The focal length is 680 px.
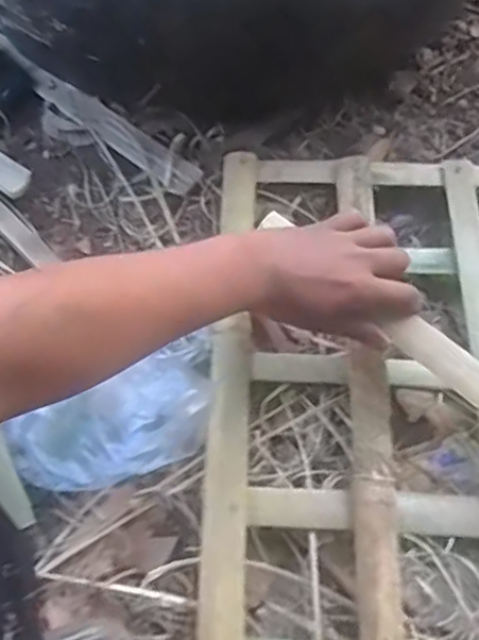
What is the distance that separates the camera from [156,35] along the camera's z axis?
0.537 meters

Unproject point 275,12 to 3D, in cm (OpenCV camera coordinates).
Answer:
(2.8, -24.7, 52.6)

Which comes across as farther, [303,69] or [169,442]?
[303,69]

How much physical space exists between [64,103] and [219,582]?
19.07 inches

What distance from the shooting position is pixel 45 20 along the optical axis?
0.555m

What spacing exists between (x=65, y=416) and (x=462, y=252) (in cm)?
36.0

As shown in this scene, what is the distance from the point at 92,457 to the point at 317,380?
19.0cm

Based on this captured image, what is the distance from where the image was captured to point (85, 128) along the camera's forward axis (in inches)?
25.98

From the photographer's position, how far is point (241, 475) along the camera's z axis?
1.748ft

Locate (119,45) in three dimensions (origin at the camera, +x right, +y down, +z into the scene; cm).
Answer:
(-10.5, -24.0, 56.2)

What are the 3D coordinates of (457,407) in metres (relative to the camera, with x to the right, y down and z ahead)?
(0.167, 0.066, 0.559)

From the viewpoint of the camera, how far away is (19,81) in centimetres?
74.2

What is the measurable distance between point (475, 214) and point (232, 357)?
25.0cm

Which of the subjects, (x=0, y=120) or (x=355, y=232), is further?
(x=0, y=120)

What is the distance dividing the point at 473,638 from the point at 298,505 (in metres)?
0.138

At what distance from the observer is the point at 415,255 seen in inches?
23.66

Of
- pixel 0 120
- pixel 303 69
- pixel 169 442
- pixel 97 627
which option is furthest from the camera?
pixel 0 120

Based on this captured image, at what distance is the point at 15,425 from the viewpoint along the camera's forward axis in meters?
0.547

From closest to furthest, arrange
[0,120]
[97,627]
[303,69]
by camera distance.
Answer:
1. [97,627]
2. [303,69]
3. [0,120]

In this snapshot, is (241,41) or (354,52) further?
(354,52)

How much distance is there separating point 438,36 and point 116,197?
14.84 inches

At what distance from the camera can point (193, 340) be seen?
0.572m

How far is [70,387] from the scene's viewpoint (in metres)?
0.377
